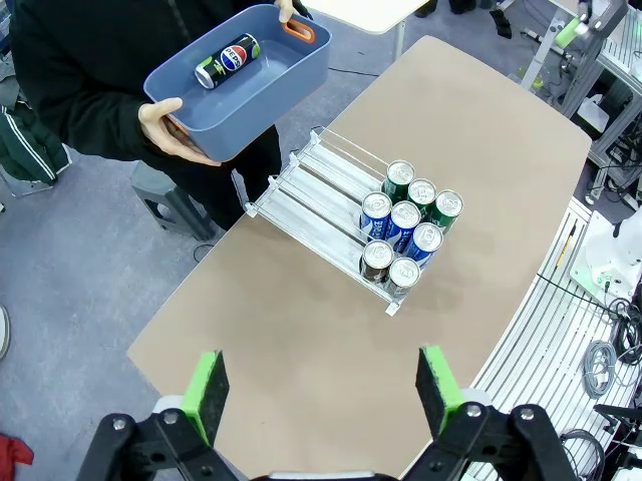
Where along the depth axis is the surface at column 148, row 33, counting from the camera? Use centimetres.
approximately 48.7 centimetres
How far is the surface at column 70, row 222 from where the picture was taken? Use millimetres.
approximately 1801 millimetres
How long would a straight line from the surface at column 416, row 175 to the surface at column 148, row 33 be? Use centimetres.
approximately 62.1 centimetres
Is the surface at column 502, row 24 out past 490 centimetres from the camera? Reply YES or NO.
NO
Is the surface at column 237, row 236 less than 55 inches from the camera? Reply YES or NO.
YES
